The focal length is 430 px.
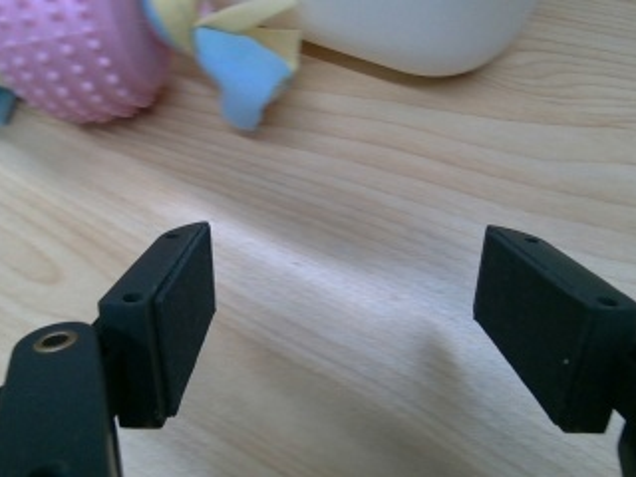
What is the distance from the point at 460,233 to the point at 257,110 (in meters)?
0.074

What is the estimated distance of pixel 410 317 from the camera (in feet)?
0.403

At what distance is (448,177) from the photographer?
0.474 feet

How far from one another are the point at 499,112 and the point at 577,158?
0.100 feet

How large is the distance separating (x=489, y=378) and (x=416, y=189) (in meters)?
0.061

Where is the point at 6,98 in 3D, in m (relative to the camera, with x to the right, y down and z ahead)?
(-0.118, -0.053, 0.160)

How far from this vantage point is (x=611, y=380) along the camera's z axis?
2.74 inches

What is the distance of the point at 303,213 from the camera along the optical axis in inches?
5.52

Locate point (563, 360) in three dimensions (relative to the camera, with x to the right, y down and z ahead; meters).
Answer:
(0.041, 0.020, 0.072)

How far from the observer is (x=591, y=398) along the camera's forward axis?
0.071m

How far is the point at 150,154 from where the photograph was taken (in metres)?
0.154

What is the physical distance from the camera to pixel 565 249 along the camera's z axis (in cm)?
13.1

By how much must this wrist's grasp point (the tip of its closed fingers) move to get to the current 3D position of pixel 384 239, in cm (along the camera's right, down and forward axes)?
(1.4, -0.6, 2.2)

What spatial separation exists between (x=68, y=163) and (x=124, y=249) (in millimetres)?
44

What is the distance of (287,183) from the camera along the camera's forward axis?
0.146m

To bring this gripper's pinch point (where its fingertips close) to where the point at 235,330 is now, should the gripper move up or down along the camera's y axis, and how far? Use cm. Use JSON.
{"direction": "down", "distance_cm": 2.0}

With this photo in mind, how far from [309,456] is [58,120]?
5.89 inches

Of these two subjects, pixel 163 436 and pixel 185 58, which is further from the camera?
pixel 185 58

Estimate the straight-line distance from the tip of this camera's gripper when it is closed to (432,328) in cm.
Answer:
3.3

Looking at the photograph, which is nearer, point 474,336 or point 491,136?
point 474,336

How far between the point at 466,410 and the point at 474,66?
115 millimetres

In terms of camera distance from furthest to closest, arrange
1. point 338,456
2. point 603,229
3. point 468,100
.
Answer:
1. point 468,100
2. point 603,229
3. point 338,456

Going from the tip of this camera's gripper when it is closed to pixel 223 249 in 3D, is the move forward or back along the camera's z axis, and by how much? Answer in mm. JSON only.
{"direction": "forward", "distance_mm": 22}

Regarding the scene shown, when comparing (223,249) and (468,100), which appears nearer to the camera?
(223,249)

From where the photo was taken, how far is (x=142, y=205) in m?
0.144

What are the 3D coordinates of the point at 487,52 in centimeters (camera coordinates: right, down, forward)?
(5.9, -6.5, 15.1)

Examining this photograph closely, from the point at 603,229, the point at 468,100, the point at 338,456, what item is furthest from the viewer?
the point at 468,100
